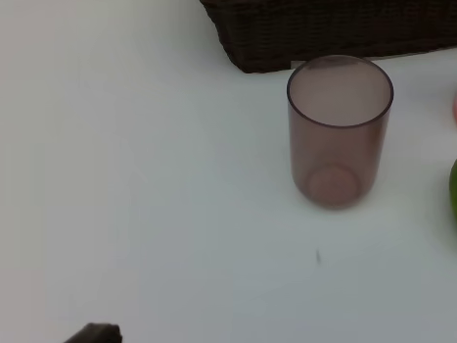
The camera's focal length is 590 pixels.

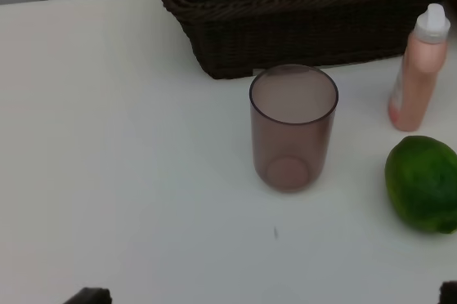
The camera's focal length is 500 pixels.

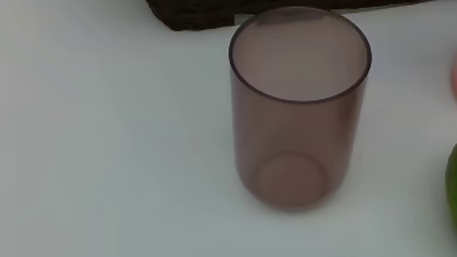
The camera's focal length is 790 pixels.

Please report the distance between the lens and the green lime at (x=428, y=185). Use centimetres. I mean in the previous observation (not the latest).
It's 40 cm away.

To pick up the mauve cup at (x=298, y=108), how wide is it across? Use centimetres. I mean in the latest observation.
Around 7 cm, I'd say.

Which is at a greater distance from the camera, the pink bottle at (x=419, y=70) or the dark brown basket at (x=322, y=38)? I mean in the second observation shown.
I'd go with the dark brown basket.

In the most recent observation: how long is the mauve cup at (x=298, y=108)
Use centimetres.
It's about 11 cm long.

